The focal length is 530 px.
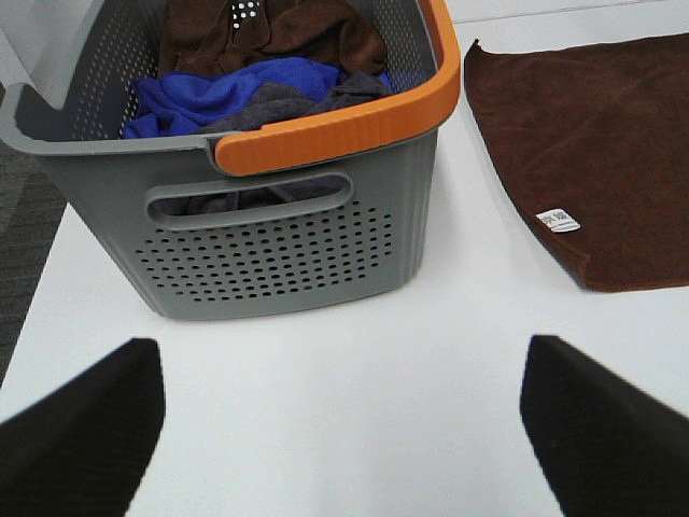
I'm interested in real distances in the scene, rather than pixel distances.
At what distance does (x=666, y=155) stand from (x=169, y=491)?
50.5 centimetres

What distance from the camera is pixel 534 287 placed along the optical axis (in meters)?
0.421

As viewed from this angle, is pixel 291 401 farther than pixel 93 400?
Yes

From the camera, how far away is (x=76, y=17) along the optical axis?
59.7 centimetres

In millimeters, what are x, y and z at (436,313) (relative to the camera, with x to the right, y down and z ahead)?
(73, 61, 412)

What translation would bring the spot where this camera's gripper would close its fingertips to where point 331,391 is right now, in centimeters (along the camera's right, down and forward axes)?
(-0.8, 7.9, 25.7)

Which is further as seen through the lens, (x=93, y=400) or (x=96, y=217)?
(x=96, y=217)

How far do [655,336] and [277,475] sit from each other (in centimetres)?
28.2

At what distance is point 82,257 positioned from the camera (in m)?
0.480

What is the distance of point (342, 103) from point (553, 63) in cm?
30.0

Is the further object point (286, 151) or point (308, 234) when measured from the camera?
point (308, 234)

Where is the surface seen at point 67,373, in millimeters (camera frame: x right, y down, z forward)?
(-208, 104, 405)

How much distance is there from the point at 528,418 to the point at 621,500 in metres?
0.035

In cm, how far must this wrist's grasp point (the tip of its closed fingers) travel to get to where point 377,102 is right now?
18.5

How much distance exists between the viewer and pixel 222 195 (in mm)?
367

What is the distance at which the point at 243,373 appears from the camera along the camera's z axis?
0.393m

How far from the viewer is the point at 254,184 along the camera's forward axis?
295mm

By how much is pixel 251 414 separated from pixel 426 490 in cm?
12.7

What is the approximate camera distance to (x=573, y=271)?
1.403 ft

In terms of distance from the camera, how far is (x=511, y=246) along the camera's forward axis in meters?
0.449

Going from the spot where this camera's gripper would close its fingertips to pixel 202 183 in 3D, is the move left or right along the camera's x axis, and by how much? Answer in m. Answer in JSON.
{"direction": "left", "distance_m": 0.078}

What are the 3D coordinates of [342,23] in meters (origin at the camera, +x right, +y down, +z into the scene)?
(0.000, -0.210, 0.528)

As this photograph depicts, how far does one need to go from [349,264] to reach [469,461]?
150 mm

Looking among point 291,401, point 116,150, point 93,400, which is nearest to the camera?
point 93,400

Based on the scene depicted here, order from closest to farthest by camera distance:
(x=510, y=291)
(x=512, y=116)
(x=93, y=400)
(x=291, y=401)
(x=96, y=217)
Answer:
(x=93, y=400), (x=96, y=217), (x=291, y=401), (x=510, y=291), (x=512, y=116)

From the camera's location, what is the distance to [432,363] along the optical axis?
0.386 m

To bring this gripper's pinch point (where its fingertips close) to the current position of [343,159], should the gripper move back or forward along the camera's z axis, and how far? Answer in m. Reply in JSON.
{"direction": "forward", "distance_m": 0.178}
